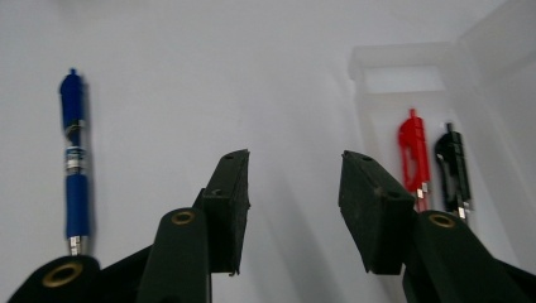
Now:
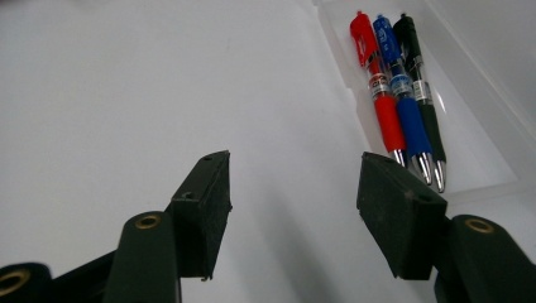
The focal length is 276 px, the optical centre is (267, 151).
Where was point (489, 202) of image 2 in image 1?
out of view
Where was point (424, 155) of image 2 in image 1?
out of view
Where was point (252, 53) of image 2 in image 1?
[270, 140]
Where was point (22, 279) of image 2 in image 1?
on the gripper
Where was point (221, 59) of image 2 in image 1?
[232, 142]
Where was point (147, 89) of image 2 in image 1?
[136, 168]
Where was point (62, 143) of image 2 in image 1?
[21, 232]
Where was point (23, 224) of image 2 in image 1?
out of view
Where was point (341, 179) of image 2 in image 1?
out of view
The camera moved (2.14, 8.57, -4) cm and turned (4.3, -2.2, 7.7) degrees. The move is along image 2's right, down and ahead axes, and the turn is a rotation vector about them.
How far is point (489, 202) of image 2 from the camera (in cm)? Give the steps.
Match in image 1: out of view, so can't triangulate
Estimated depth ≈ 14.3 cm
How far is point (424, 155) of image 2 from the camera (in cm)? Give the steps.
Match in image 1: out of view, so can't triangulate
Estimated depth ≈ 14.5 cm
